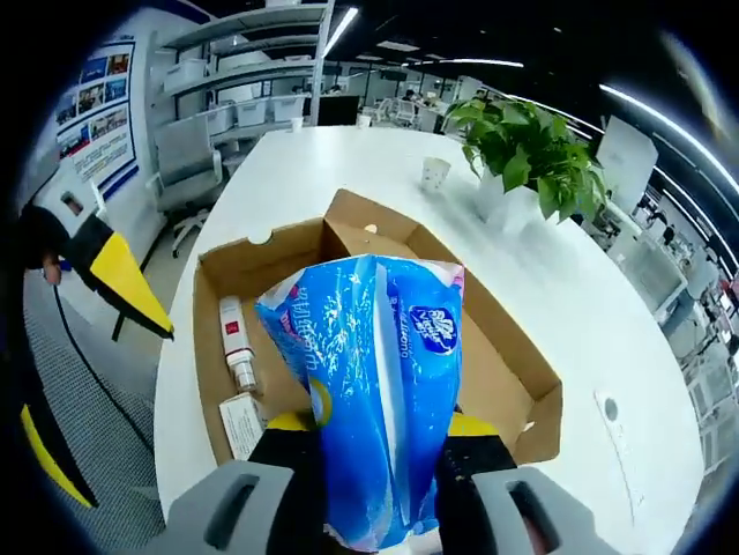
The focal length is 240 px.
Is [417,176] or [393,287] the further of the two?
[417,176]

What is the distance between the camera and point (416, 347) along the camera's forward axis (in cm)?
7.8

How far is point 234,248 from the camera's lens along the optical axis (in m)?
0.22

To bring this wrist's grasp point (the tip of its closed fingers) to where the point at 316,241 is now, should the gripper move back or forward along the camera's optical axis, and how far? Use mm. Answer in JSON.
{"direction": "forward", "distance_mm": 151}

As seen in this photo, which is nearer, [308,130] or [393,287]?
[393,287]

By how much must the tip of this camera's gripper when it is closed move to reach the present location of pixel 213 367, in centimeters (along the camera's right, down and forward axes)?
(-15.3, 0.3, 3.6)

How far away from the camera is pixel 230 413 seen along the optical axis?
135mm

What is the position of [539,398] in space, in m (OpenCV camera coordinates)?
(0.181, 0.115, 0.221)

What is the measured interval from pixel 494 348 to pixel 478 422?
0.691 feet

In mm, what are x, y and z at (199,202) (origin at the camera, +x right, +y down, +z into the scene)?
(-1379, -717, 1359)

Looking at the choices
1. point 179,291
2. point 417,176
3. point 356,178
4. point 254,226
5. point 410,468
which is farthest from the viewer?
point 417,176

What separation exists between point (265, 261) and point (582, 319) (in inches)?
20.77

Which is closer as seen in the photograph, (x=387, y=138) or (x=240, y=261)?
(x=240, y=261)

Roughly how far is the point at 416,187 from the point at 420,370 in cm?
59.6

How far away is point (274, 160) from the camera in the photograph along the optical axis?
0.65 meters

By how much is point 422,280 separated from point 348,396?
4.8cm

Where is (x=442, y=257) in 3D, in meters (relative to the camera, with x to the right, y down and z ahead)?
(0.084, -0.056, 0.328)

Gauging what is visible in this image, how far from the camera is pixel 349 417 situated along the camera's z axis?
0.221 feet

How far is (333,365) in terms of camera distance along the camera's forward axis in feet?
0.23

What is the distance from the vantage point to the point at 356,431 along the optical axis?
6.6 centimetres

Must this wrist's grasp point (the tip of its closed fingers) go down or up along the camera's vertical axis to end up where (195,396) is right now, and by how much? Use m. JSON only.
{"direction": "down", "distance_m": 0.048}

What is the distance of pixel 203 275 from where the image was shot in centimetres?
20.8

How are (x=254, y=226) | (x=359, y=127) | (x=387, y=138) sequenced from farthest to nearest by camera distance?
(x=359, y=127) → (x=387, y=138) → (x=254, y=226)

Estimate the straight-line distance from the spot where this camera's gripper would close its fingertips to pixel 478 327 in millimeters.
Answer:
195

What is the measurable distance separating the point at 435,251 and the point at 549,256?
0.34 m

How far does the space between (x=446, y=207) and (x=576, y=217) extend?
358.4cm

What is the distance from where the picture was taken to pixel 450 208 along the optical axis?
0.53 metres
